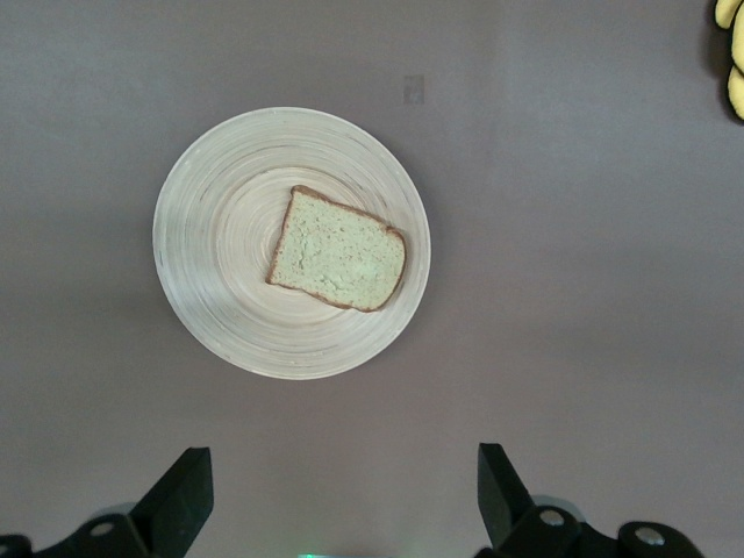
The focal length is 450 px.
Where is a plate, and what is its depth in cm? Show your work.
Location: (223, 200)
Opposite edges: (154, 243), (429, 243)
Size in pixels = 429 - 154 = 275 px
Real size ≈ 29.9 cm
Distance from the camera = focal length · real size / size in pixels = 450 · 29.9 / 275 = 48.9 cm
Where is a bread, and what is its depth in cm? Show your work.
Location: (337, 255)
Opposite edges: (282, 233), (402, 274)
Size in pixels = √((402 - 282)² + (274 - 233)²) = 127 px
Real size ≈ 14.1 cm
Distance from the camera = focal length · real size / size in pixels = 450 · 14.1 / 127 = 50.0 cm
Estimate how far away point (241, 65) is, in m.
0.476
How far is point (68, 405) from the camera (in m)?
0.563
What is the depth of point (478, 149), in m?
0.508
